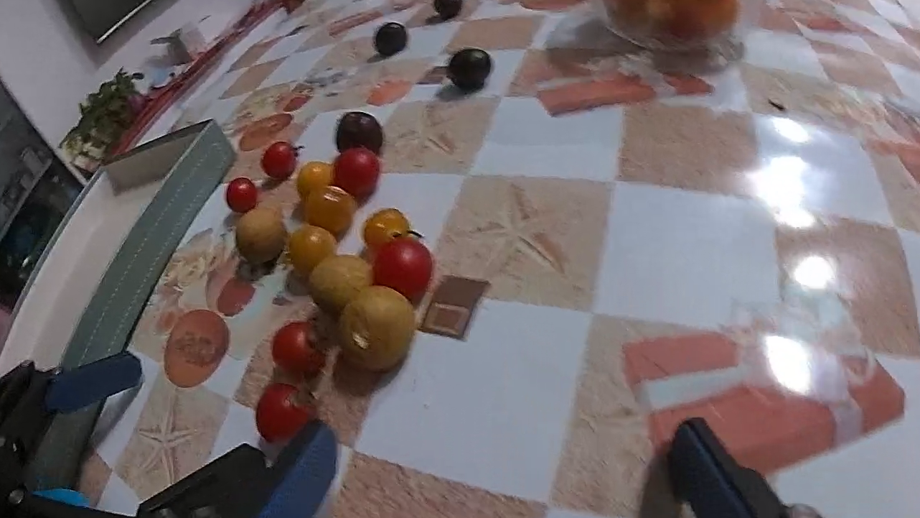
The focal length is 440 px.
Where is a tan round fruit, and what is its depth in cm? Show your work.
Position in the image: (376, 323)
Edge pixels: (361, 366), (391, 289)
Span in pixels = √((391 − 361)² + (366 − 289)²) = 83 px
Actual span ≈ 2.6 cm
Distance = focal length × actual span / span in pixels = 440 × 2.6 / 83 = 13.8 cm
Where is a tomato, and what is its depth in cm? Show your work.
Position in the image: (404, 265)
Edge pixels: (377, 253), (431, 276)
Span in pixels = √((431 − 377)² + (276 − 253)²) = 59 px
Actual span ≈ 2.1 cm
Distance = focal length × actual span / span in pixels = 440 × 2.1 / 59 = 15.7 cm
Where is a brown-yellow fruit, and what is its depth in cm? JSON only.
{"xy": [260, 233], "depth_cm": 17.7}
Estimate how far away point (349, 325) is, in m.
0.133
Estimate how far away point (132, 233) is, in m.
0.182
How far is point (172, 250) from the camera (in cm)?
21.7
